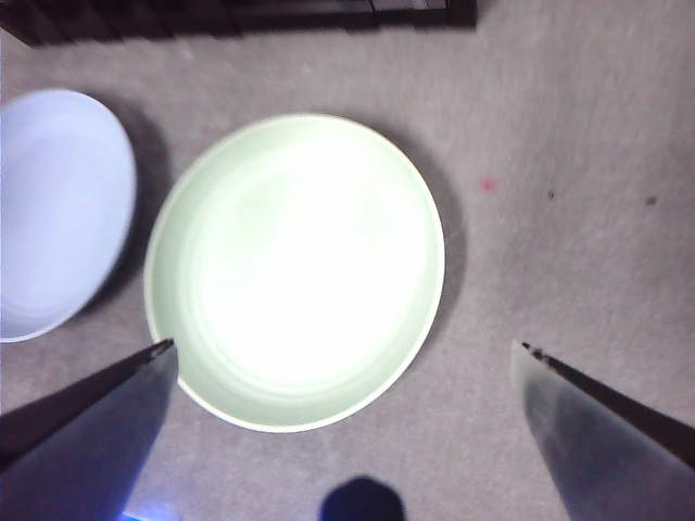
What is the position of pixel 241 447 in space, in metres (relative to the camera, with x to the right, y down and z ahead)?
(-0.074, 0.122, 0.317)

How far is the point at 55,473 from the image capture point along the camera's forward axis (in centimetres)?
8.2

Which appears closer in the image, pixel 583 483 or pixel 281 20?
pixel 583 483

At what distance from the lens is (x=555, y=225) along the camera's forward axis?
0.289 meters

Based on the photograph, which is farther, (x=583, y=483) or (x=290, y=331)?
(x=290, y=331)

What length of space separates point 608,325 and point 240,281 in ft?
0.757

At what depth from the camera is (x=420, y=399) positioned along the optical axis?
0.292 m

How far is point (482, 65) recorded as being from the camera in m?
0.322

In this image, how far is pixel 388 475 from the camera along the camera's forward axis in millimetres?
288

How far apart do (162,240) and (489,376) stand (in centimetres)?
23.6

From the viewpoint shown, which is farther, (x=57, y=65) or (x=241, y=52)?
(x=57, y=65)

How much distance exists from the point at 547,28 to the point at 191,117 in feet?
0.858

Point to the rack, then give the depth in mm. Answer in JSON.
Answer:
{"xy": [239, 16], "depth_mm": 366}

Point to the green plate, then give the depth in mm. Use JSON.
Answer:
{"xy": [294, 270], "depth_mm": 330}

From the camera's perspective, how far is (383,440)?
293 mm

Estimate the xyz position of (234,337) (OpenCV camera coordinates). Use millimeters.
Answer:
(-83, 53, 333)

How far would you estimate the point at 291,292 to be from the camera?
32.7 cm

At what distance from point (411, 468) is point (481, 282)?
116 millimetres

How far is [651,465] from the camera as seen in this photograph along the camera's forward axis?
0.085 metres
